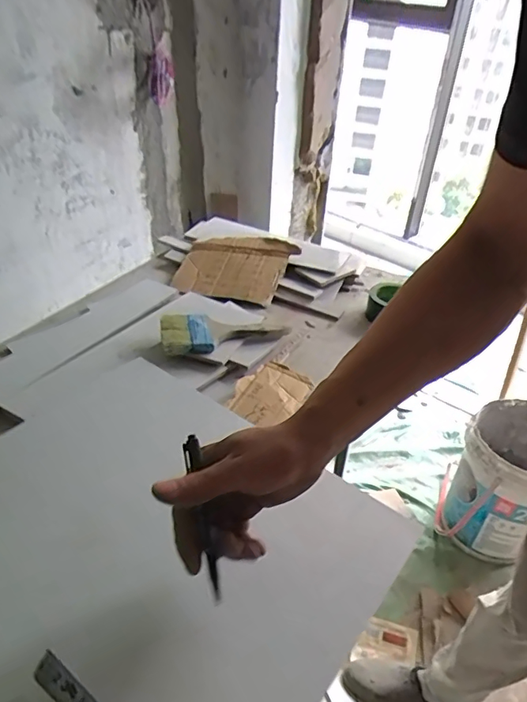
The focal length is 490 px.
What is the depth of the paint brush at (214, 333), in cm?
76.7
